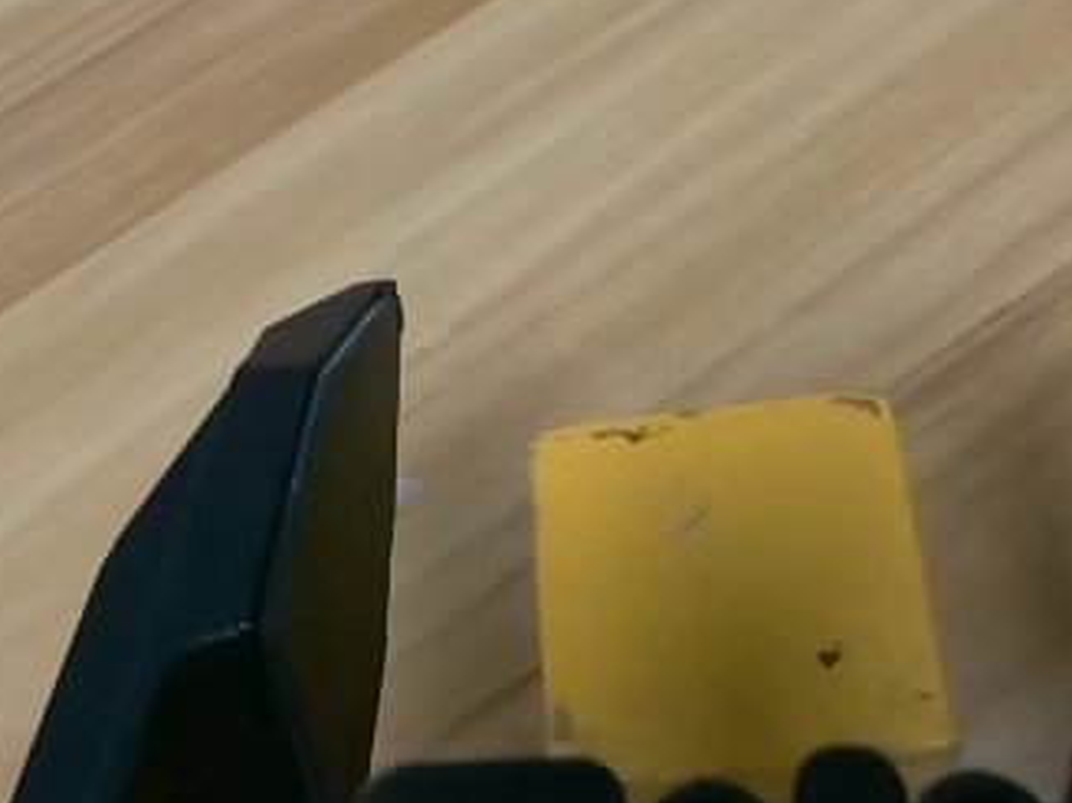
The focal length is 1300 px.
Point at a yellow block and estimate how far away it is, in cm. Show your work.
Pixel: (739, 568)
Edge pixels: (543, 634), (927, 583)
Size in pixels = √((927 - 543)² + (634 - 583)²) = 387 px
Actual size ≈ 3.9 cm
Depth = focal length × actual size / size in pixels = 1300 × 3.9 / 387 = 13.1 cm
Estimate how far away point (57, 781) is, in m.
0.070
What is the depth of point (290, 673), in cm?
8.1
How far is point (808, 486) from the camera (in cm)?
13.5
